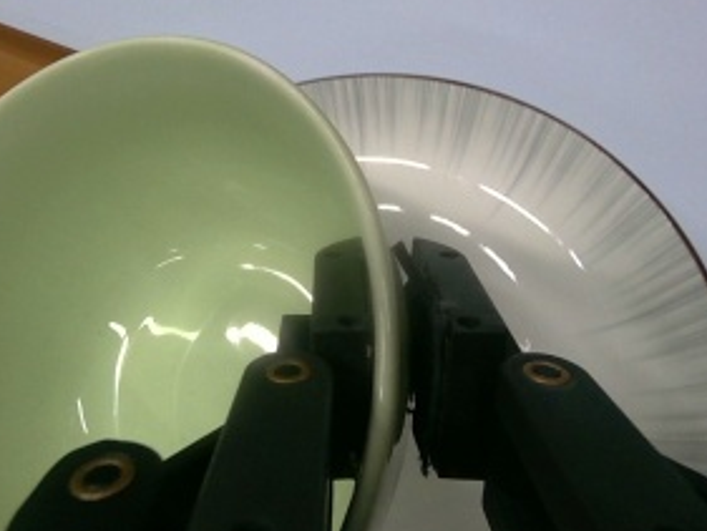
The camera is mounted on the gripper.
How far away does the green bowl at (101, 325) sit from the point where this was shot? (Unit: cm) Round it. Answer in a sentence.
From the lens, the green bowl at (101, 325) is about 17 centimetres away.
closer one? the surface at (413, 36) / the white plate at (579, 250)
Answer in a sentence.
For the surface at (413, 36) versus the white plate at (579, 250), closer to the camera is the white plate at (579, 250).
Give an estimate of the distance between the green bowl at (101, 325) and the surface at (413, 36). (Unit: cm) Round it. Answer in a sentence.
distance from the green bowl at (101, 325) to the surface at (413, 36) is roughly 16 centimetres
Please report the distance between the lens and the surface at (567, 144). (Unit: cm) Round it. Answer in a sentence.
The estimated depth of the surface at (567, 144) from the camera is 16 centimetres.
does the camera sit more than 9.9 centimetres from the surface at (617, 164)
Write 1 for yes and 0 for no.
1
